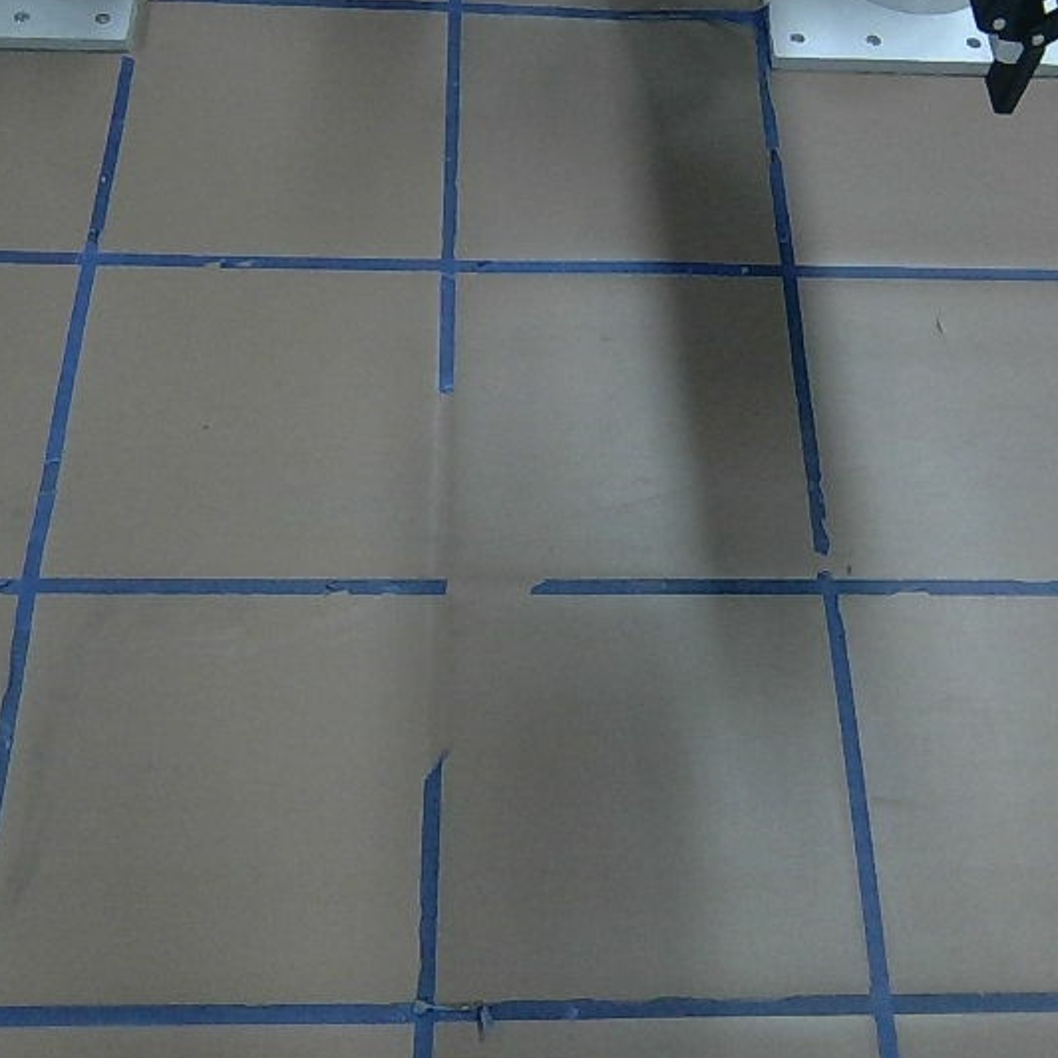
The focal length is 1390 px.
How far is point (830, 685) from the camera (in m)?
0.833
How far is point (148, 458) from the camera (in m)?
0.891
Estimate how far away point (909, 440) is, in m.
0.916
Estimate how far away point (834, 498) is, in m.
0.894
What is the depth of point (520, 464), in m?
0.897
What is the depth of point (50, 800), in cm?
77.7
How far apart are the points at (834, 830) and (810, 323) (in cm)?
34.0
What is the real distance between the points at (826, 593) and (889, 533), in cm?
6.0
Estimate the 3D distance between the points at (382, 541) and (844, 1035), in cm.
38.1
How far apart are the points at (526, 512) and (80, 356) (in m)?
0.315
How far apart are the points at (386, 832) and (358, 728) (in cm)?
6.3
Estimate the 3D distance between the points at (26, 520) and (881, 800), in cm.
54.4
